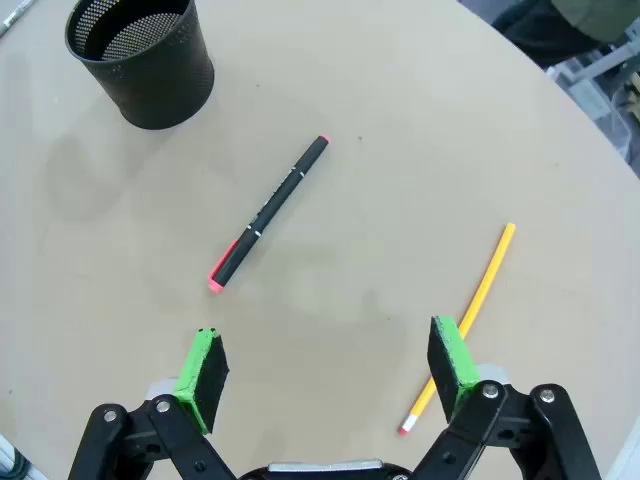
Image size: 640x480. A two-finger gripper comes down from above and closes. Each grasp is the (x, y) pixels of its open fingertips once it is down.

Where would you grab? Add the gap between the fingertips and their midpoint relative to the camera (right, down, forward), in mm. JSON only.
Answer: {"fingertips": [[245, 197], [294, 223]], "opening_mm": 38, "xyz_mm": [-34, -26, 245]}

